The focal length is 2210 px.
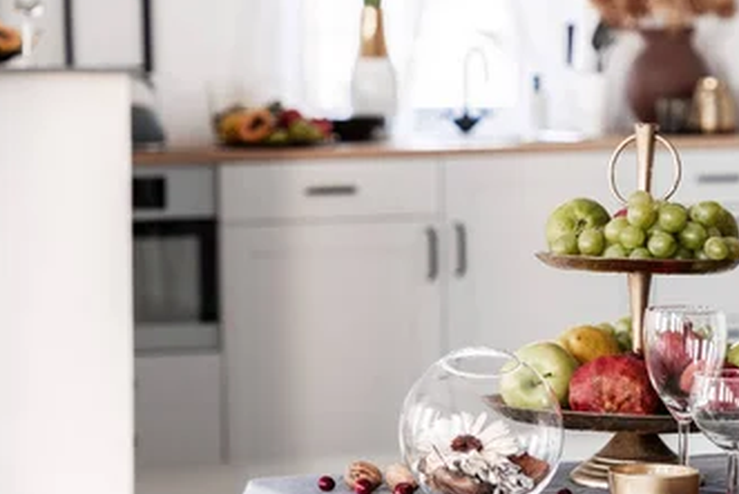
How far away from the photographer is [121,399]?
13.6ft

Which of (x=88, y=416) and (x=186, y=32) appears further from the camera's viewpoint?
(x=186, y=32)

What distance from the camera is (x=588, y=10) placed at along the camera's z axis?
21.2ft

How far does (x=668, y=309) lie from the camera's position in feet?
6.52

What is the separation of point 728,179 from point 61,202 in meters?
2.40

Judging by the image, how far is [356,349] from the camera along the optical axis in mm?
5762

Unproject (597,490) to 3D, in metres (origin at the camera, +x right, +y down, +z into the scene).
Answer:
(0.22, 0.23, 2.11)

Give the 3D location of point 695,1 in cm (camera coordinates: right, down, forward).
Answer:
(92, -69, 618)

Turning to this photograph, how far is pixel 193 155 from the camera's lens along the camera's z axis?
5559 millimetres

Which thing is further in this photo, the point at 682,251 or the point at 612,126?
the point at 612,126

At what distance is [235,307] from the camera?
5.64m

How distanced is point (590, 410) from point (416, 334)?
3.71m

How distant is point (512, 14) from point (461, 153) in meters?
0.87

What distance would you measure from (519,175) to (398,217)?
13.5 inches

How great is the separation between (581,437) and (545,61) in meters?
1.11

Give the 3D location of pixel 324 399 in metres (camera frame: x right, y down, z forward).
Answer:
(-0.12, 0.39, 5.74)

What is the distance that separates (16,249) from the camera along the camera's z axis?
4.04 meters

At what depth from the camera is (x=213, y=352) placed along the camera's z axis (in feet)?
18.5

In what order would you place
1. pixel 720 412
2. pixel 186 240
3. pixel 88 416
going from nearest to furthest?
pixel 720 412
pixel 88 416
pixel 186 240

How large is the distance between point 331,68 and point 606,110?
797mm

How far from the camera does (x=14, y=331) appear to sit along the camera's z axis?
4052mm

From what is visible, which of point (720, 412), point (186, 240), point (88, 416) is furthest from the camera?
point (186, 240)
